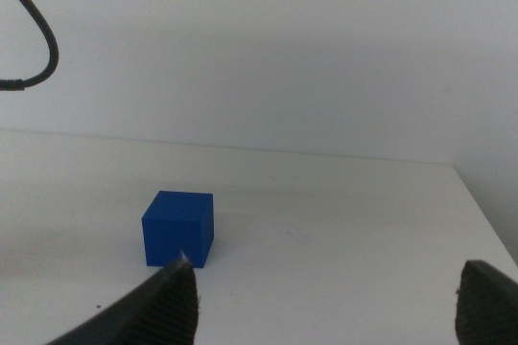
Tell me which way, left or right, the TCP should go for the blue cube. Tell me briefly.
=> Left, no doubt.
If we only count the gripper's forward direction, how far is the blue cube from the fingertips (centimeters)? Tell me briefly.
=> Roughly 23.0 centimeters ahead of the tips.
